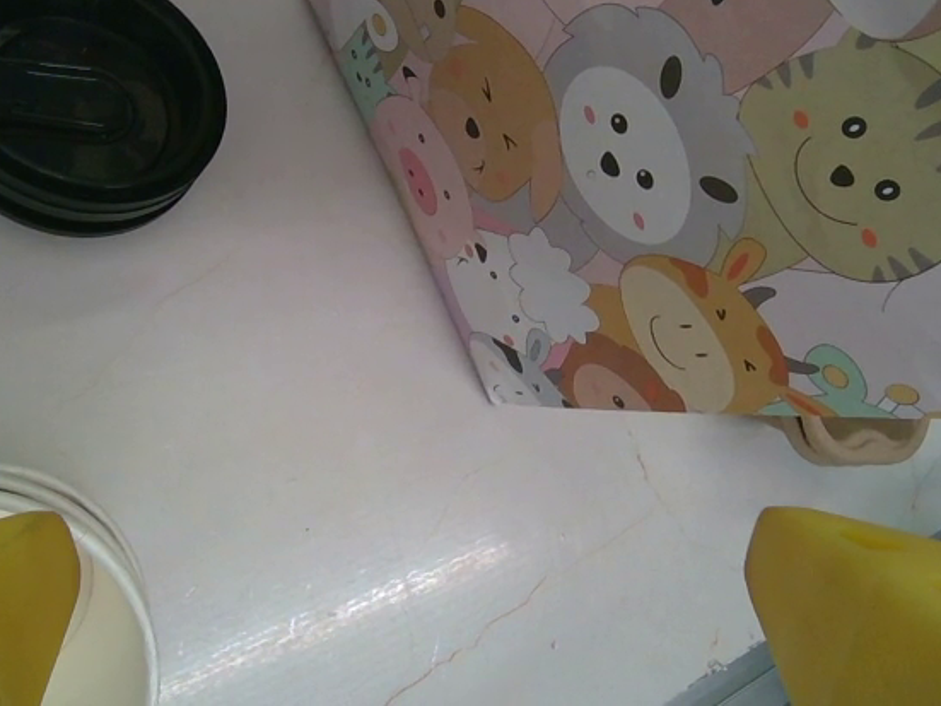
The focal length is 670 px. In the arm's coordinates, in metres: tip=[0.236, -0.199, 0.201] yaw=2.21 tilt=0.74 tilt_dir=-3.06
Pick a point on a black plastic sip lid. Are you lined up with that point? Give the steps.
Black plastic sip lid: pixel (77, 98)
Where the gripper would land, going straight down: (199, 456)
Gap right in the image ~ -0.050 m
Gap up in the image ~ 0.123 m
Image right, in the arm's axes = (cos(yaw), sin(yaw)) = (cos(2.21), sin(2.21)) = (-0.597, 0.803)
Image up, in the arm's axes = (-sin(yaw), cos(yaw)) = (-0.803, -0.597)
Move = gap right * image right + gap up * image up = -0.050 * (-0.597, 0.803) + 0.123 * (-0.803, -0.597) = (-0.069, -0.114) m
Target = tip + move = (0.236, -0.199) + (-0.069, -0.114) = (0.167, -0.313) m
Length of the move = sqrt((-0.069)**2 + (-0.114)**2) = 0.133 m
Lined up (within 0.02 m)? 0.133 >= 0.02, so no
